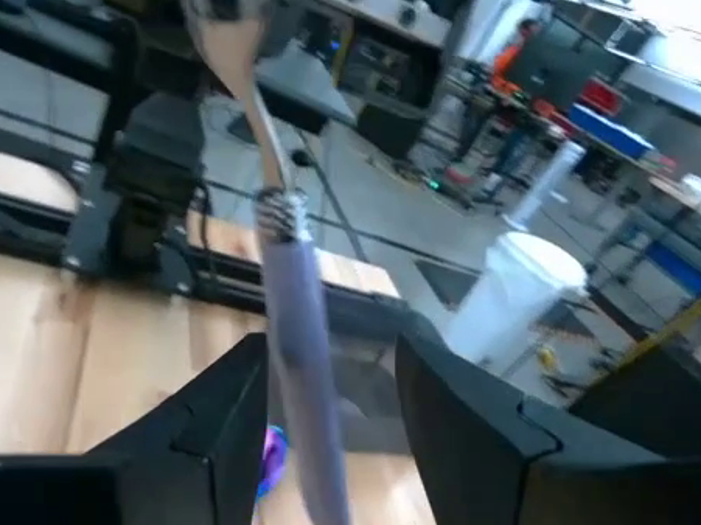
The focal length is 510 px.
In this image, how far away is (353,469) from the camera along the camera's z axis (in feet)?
1.50

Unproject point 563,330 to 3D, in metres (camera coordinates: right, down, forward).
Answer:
(1.352, 0.435, 3.399)

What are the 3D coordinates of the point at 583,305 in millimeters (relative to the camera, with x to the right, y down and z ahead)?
(1690, 314, 3895)

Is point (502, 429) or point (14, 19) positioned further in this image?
point (14, 19)

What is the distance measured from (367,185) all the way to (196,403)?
12.837 ft

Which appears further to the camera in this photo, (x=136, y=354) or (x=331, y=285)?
(x=331, y=285)

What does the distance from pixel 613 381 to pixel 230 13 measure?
8.055 ft

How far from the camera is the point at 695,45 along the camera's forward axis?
4.80m

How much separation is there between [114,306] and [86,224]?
3.88 inches

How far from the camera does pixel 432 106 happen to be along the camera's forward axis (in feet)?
0.60

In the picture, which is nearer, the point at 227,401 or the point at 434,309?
the point at 227,401

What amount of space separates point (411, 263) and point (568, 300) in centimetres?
142.0

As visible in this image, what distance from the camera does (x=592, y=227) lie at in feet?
17.91

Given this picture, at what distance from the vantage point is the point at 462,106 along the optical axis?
4866 mm

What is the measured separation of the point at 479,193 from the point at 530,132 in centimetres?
69.3

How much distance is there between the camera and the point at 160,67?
261mm

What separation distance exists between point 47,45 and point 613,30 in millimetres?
5473

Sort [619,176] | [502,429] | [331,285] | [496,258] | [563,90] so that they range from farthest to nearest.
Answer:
1. [619,176]
2. [563,90]
3. [496,258]
4. [331,285]
5. [502,429]

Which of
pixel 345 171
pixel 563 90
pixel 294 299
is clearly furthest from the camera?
pixel 563 90

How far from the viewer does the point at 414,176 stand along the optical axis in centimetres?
461.1

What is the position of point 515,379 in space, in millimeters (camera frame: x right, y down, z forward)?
(809, 585, 2608)

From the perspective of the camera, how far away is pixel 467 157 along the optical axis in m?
5.00

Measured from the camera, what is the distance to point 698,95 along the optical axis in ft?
15.83
